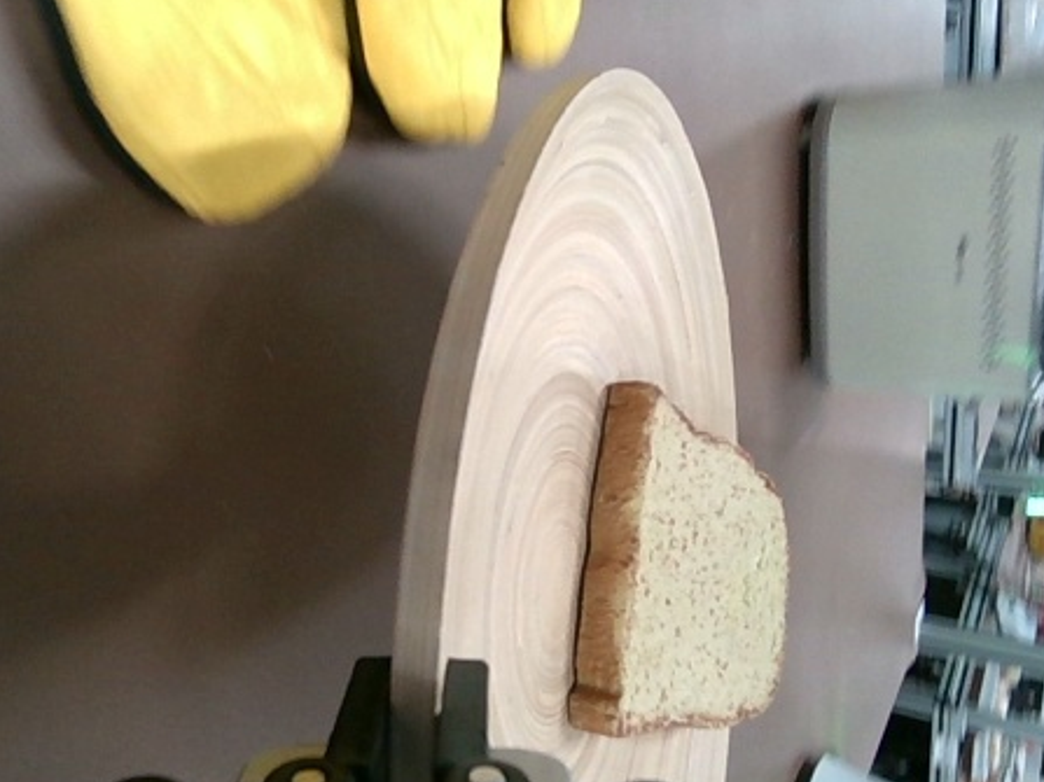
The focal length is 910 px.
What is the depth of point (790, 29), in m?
0.68
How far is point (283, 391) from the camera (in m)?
0.29
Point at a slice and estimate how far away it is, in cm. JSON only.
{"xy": [687, 545], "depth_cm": 30.3}
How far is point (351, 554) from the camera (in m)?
0.32
